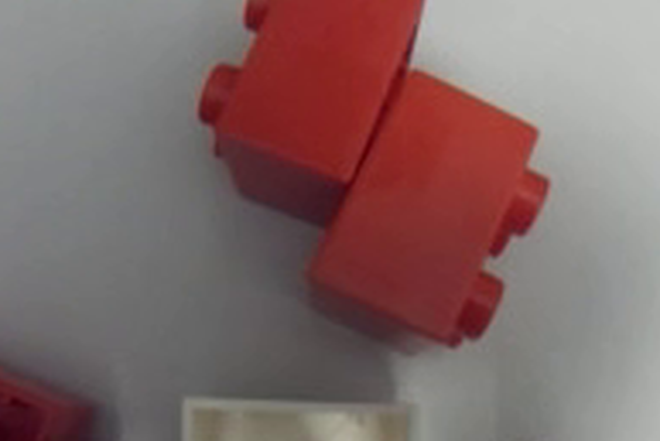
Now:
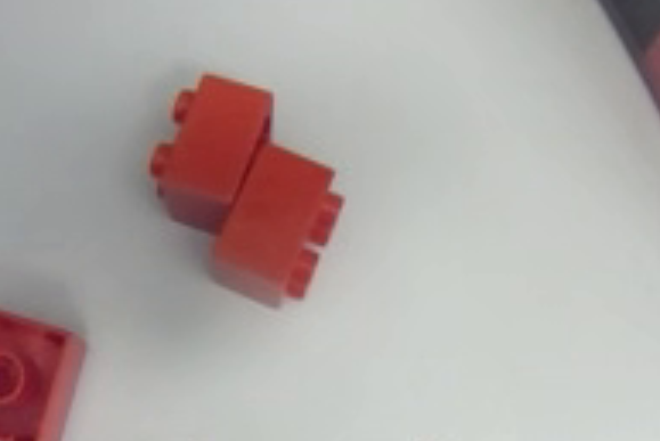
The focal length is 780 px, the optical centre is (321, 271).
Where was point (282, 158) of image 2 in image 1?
[442, 102]
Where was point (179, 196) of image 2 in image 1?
[253, 159]
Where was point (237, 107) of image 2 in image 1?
[360, 6]
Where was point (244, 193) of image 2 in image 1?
[374, 161]
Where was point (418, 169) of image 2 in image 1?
[637, 134]
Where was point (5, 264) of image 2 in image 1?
out of view
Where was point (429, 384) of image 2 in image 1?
out of view
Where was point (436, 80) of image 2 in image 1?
out of view
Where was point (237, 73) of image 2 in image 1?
out of view
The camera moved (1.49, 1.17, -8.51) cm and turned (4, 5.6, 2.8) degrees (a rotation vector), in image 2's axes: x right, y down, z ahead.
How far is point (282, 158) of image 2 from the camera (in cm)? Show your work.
Match in image 1: (442, 102)
Lens distortion: small
Corrected for the turn = (442, 102) rotated by (-4, -5.6, -2.8) degrees = (357, 156)
Parallax in x = 357 - 282 = 75 px
Pixels from centre = 357 - 321 = 36 px
Depth = (focal length × move right - pixels from centre × move ahead) / parallax = (780 × 1.49 - 36 × (-8.51)) / 75 = (1162.2 - (-306.36)) / 75 = 1468.56 / 75 = 19.6 cm
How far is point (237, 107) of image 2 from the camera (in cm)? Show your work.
Match in image 1: (360, 6)
Lens distortion: too large to triangulate
Depth by eye ≈ 18.9 cm
